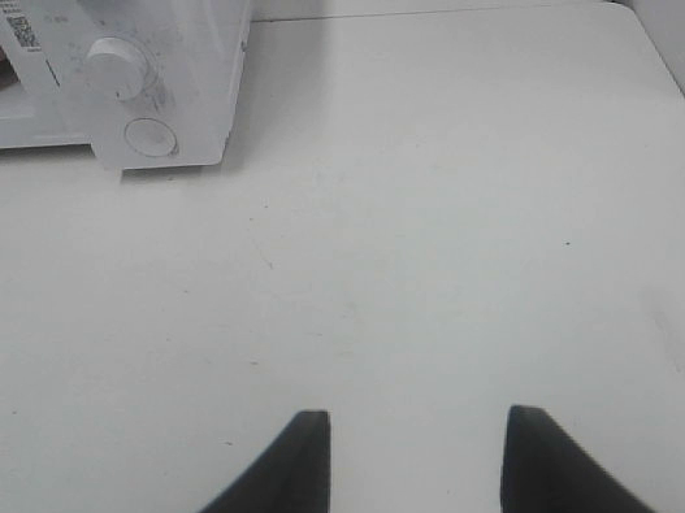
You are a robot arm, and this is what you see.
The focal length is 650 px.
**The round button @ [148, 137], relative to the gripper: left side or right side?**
Left.

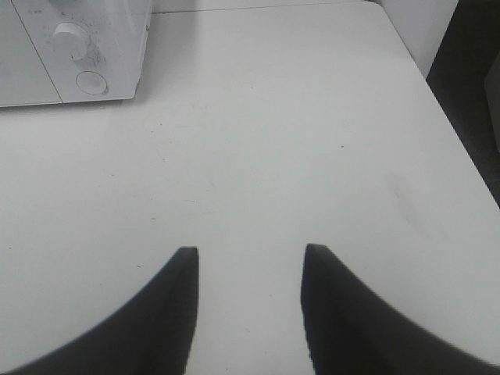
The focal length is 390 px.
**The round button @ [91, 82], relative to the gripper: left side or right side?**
Left.

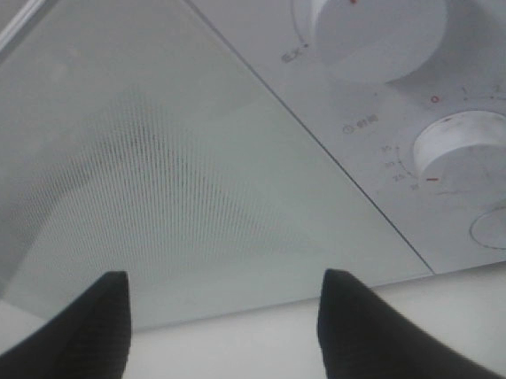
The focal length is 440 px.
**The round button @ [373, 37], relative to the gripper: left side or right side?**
Right.

